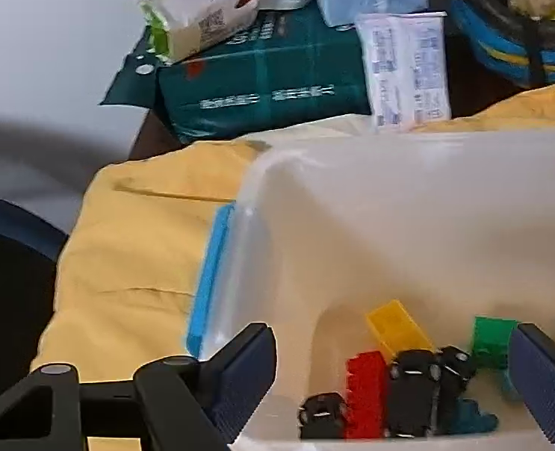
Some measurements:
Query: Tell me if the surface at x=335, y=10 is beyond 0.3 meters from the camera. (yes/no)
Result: Yes.
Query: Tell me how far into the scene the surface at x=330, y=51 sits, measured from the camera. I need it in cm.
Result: 49.1 centimeters.
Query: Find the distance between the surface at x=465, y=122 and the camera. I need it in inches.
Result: It's roughly 18.4 inches from the lens.
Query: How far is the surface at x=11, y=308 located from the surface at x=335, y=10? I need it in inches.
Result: 21.7 inches or so.
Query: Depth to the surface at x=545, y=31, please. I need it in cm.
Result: I'd say 43.6 centimeters.
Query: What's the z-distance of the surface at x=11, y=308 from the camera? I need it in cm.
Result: About 68.4 centimeters from the camera.
